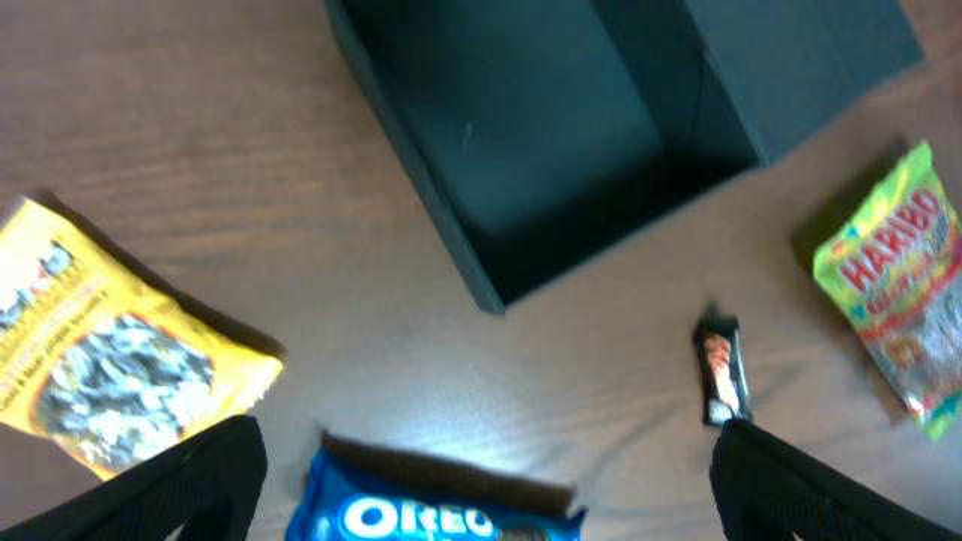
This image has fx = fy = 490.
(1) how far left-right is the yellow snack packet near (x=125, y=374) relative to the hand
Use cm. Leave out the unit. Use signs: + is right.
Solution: -20.1
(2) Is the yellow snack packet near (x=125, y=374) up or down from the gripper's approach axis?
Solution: down
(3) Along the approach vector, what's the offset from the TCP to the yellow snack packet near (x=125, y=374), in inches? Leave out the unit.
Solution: 5.8
